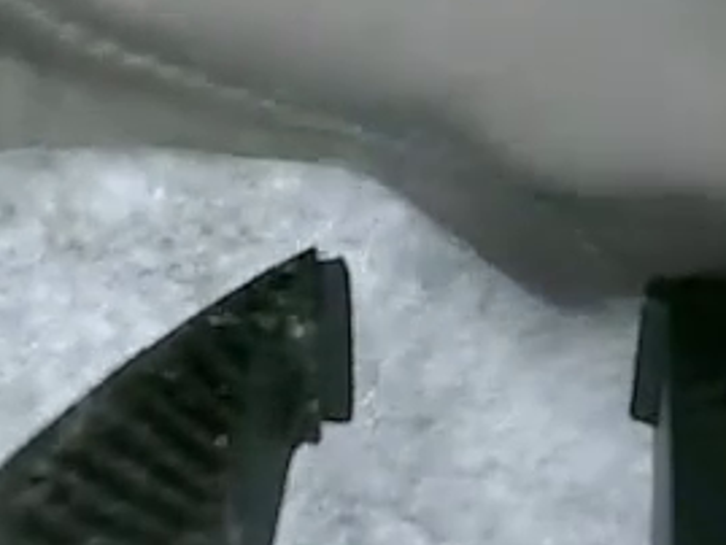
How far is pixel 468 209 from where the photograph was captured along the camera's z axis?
0.14m

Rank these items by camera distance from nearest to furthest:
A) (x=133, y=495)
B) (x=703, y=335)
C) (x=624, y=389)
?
(x=133, y=495)
(x=703, y=335)
(x=624, y=389)

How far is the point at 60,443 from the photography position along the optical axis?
104mm

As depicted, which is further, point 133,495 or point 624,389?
point 624,389

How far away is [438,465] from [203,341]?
0.148ft

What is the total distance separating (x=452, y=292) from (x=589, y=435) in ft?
0.08

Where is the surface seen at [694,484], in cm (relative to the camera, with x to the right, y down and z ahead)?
(2.7, 1.7, 9.9)

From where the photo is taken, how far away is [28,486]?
0.326ft

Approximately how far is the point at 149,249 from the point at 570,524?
6.2 centimetres

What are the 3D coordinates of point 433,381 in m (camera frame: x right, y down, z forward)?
(0.008, 0.013, 0.147)

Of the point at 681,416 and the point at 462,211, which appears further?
the point at 462,211

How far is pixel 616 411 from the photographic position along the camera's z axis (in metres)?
0.15

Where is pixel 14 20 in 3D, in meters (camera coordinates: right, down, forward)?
(-0.035, -0.026, 0.124)

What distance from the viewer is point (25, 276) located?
0.469 ft

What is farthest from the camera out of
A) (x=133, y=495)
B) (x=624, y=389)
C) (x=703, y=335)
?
(x=624, y=389)

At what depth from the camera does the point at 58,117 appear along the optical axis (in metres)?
0.13

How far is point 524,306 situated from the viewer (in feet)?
0.46

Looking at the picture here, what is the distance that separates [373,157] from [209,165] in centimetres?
1.8

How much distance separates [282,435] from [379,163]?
3.3 cm

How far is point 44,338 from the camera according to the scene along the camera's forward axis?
14.7 cm

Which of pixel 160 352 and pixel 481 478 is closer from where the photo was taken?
pixel 160 352

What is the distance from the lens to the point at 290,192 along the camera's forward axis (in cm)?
13.6
